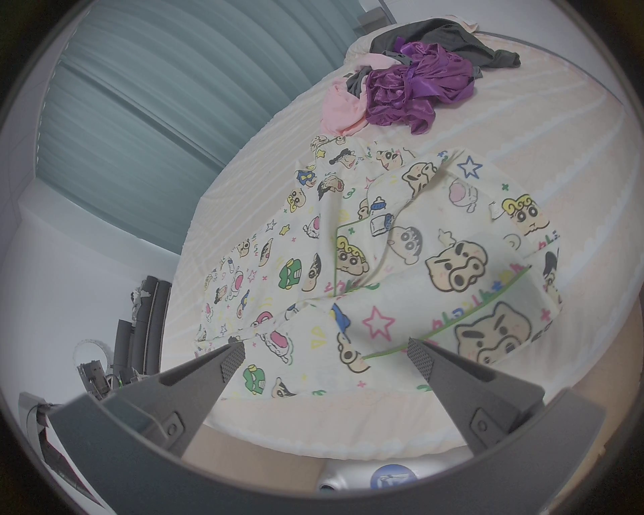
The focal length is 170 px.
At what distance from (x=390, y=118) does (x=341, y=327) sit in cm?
34.0

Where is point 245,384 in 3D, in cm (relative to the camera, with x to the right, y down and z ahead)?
(-11.1, 18.4, 20.7)

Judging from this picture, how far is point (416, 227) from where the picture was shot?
0.167 m

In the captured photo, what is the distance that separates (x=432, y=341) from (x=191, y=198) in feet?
6.842

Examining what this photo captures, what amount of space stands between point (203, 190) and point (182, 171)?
284mm

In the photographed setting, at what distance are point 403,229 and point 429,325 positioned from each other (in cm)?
11.2

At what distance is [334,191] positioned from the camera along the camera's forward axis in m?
0.250

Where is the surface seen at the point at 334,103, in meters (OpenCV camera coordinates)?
(0.028, -0.340, 0.303)

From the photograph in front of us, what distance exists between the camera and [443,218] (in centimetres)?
16.3

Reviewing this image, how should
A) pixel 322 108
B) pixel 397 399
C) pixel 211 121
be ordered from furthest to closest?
pixel 211 121 → pixel 322 108 → pixel 397 399

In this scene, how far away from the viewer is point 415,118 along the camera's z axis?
8.23 inches

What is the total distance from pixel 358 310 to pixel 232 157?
5.584 feet

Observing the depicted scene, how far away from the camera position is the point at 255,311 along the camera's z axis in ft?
0.893

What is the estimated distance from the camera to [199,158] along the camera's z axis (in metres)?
1.206

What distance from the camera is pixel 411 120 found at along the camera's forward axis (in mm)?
219

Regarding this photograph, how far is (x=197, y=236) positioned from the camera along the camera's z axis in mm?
767

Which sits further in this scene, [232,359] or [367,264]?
[367,264]

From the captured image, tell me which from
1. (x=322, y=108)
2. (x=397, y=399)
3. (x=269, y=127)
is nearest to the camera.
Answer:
(x=397, y=399)

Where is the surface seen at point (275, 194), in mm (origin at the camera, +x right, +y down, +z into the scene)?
(-108, -149, 390)

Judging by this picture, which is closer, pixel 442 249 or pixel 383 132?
pixel 442 249

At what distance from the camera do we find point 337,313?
0.156 metres

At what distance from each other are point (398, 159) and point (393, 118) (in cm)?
11.6

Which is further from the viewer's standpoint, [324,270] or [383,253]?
[324,270]
